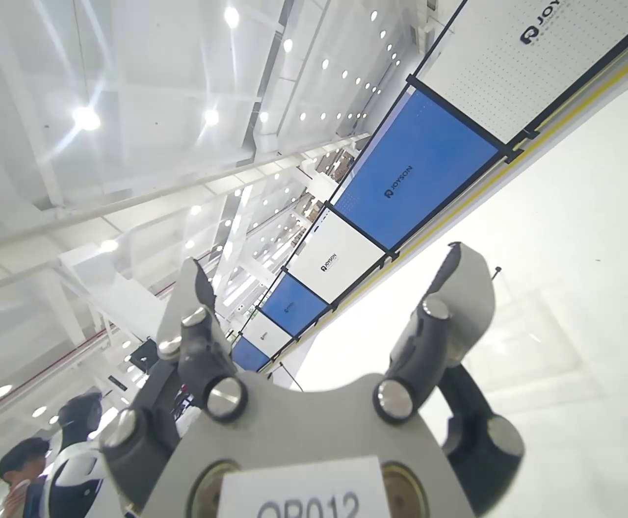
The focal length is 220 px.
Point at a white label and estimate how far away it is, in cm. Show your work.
Pixel: (304, 490)
Edges: (221, 486), (383, 486)
Size in the image = 383 - 221 = 162 px
Real size ≈ 3.3 cm
Depth = focal length × real size / size in the image = 220 × 3.3 / 162 = 4.5 cm
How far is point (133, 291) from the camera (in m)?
4.111
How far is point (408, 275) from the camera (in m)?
0.543
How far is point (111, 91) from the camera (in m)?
3.071
